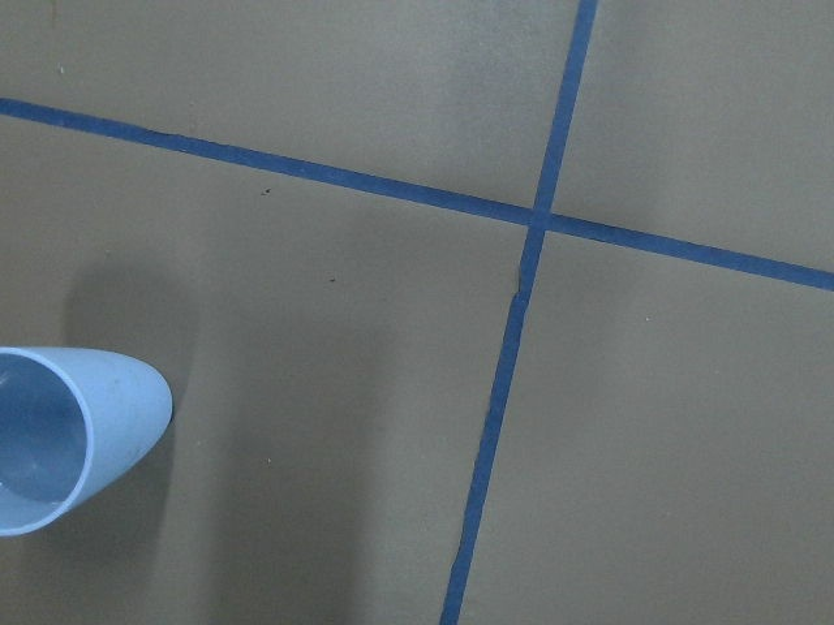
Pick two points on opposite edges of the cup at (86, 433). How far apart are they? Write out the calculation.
Actual size ≈ 7.1 cm
Opposite edges: (86, 349), (86, 499)
Size in pixels = 499 - 349 = 150 px
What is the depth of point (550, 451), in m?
0.350
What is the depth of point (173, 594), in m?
0.358
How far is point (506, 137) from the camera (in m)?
0.349
